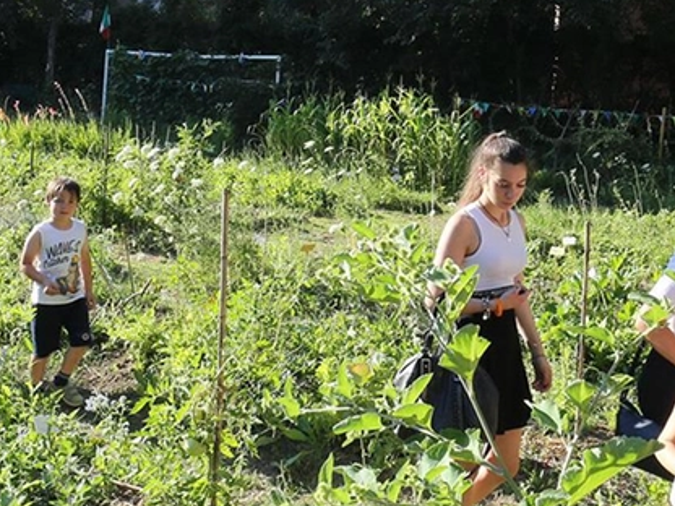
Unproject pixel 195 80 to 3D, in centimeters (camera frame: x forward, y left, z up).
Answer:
(1815, 235, 292)

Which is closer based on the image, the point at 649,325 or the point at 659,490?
the point at 649,325

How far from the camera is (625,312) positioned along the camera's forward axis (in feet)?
10.7

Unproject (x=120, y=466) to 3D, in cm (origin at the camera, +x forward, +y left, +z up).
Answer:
(339, 65, -64)

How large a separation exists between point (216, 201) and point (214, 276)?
166 cm

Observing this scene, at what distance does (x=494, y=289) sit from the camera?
11.5ft

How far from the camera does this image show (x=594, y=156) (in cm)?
1436

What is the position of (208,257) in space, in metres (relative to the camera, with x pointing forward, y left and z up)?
(7.11, 0.82, -0.02)

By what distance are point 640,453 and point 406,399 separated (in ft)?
1.10

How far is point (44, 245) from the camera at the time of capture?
17.7 ft

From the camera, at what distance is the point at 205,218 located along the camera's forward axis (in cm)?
765

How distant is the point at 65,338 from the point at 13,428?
1976 mm

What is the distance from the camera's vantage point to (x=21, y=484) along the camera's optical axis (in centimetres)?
328

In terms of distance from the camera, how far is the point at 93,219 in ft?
28.9

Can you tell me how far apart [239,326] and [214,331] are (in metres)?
0.40

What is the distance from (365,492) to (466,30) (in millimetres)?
15839

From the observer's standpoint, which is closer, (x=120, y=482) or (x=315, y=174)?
(x=120, y=482)

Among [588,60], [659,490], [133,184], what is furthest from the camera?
[588,60]

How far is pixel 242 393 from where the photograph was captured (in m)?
4.32

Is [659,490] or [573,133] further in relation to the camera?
[573,133]

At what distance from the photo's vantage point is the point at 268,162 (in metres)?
11.5

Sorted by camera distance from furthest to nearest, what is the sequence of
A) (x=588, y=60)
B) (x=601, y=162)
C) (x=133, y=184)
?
(x=588, y=60) → (x=601, y=162) → (x=133, y=184)

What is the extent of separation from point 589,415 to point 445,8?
1538cm
